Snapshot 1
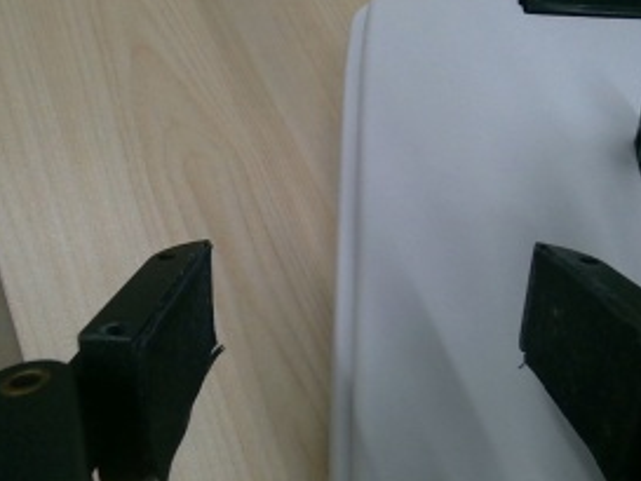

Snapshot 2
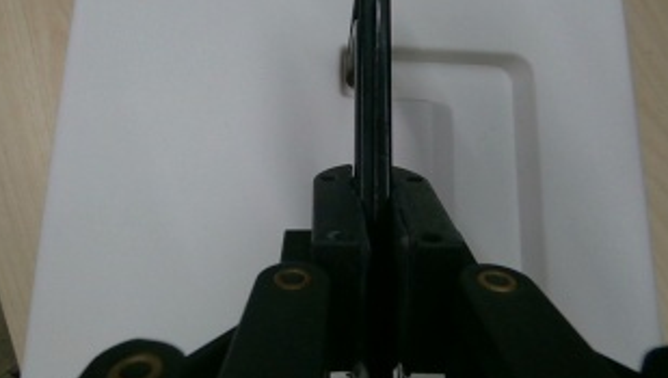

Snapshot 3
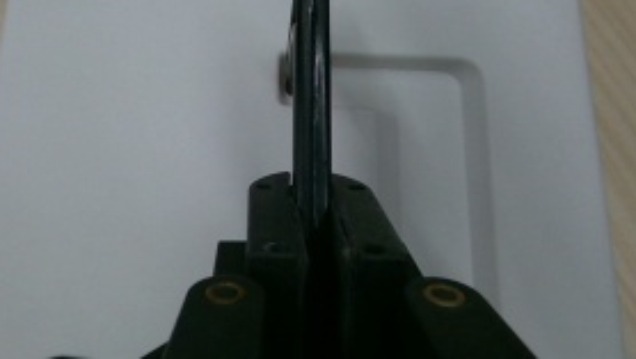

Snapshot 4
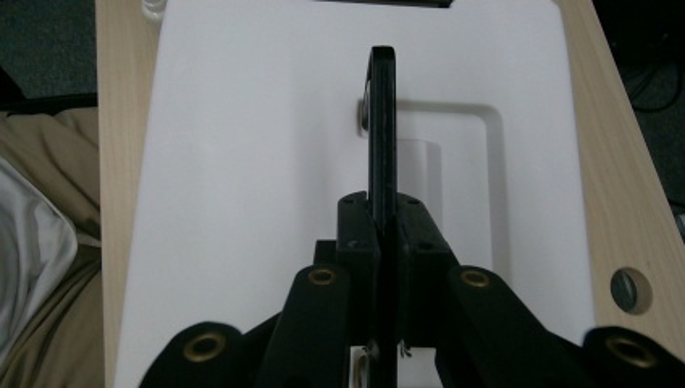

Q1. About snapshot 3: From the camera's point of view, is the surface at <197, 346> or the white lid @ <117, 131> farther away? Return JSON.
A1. {"answer": "white lid @ <117, 131>"}

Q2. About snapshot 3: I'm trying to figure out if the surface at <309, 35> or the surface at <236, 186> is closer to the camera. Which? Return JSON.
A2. {"answer": "surface at <309, 35>"}

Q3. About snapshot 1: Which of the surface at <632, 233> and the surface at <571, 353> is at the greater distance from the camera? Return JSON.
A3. {"answer": "surface at <632, 233>"}

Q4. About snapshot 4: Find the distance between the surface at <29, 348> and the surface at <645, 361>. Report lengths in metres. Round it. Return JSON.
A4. {"answer_m": 0.49}

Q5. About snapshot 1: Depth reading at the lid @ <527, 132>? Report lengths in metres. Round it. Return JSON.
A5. {"answer_m": 0.15}

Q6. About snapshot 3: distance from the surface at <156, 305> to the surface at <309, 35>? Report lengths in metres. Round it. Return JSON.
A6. {"answer_m": 0.09}

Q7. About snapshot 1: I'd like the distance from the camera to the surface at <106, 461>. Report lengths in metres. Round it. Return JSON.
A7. {"answer_m": 0.07}

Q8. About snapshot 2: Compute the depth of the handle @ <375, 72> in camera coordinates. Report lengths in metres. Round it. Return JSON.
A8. {"answer_m": 0.09}

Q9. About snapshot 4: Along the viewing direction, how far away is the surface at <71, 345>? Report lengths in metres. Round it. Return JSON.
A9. {"answer_m": 0.37}

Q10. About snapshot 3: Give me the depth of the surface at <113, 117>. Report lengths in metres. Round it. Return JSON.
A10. {"answer_m": 0.15}

